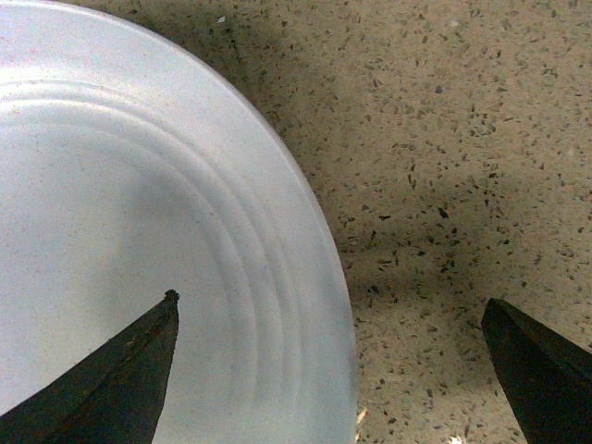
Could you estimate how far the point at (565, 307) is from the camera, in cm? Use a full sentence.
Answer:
From where the picture was taken, the point at (565, 307) is about 11.8 centimetres away.
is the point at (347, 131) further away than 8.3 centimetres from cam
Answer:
yes
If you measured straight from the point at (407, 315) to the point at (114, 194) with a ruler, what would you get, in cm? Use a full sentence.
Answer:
The straight-line distance between the point at (407, 315) and the point at (114, 194) is 10.3 centimetres.
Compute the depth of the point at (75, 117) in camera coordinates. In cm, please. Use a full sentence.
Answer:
Relative to the camera, the point at (75, 117) sits at a depth of 12.0 centimetres.
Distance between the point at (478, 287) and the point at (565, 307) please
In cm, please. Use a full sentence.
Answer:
A straight line from the point at (478, 287) to the point at (565, 307) would be 2.9 centimetres long.
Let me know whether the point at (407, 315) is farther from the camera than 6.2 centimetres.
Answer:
yes
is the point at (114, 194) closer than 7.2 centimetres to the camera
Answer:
no
